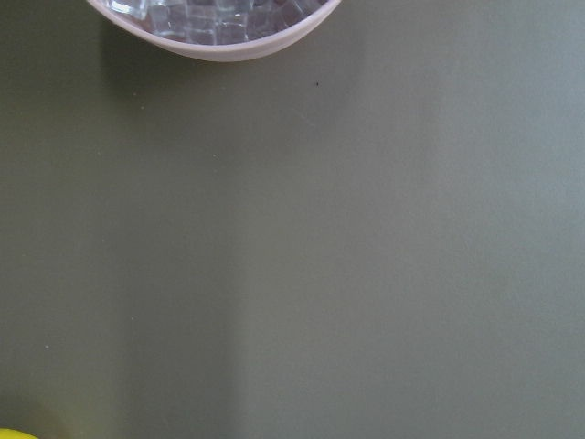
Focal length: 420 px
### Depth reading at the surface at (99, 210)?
Looks like 33.3 centimetres.

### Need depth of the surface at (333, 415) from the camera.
Around 33.6 centimetres.

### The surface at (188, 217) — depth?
Depth: 33.2 centimetres.

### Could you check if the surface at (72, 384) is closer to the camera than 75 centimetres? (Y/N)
Y

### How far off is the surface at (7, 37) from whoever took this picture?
Its depth is about 32.9 centimetres.

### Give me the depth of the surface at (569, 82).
Approximately 32.7 centimetres.

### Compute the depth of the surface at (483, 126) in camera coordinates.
Its depth is about 32.9 centimetres.

